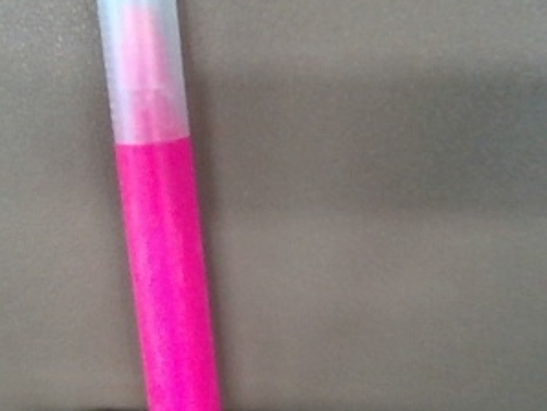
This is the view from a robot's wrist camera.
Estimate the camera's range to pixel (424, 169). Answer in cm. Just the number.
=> 14.8
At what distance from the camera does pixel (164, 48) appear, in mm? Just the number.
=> 132
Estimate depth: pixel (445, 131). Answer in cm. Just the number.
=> 14.6
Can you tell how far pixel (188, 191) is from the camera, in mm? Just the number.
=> 137
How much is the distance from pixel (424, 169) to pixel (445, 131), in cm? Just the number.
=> 0.9
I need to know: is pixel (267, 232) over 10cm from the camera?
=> Yes.
